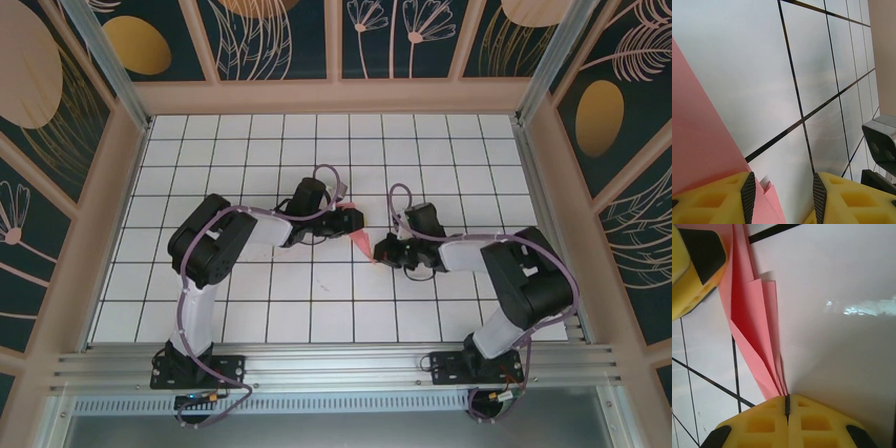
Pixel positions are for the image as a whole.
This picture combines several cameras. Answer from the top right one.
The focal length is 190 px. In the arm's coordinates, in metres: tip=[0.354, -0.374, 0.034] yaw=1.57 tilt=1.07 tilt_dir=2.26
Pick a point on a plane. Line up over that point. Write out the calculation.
Plane: pixel (675, 130)
Where the gripper would land: (748, 174)
Error right in the picture ≈ -0.044 m
Error up in the picture ≈ 0.025 m
Picture right, in the arm's axes = (cos(yaw), sin(yaw)) = (cos(1.57), sin(1.57)) = (0.001, 1.000)
Picture up, in the arm's axes = (-sin(yaw), cos(yaw)) = (-1.000, 0.001)
Move = error right * picture right + error up * picture up = -0.044 * (0.001, 1.000) + 0.025 * (-1.000, 0.001) = (-0.025, -0.044) m
Goal = tip + move = (0.354, -0.374) + (-0.025, -0.044) = (0.329, -0.418) m
Length of the move = sqrt((-0.025)^2 + (-0.044)^2) = 0.051 m
Lined up before the move (within 0.02 m)? 0.051 >= 0.02, so no
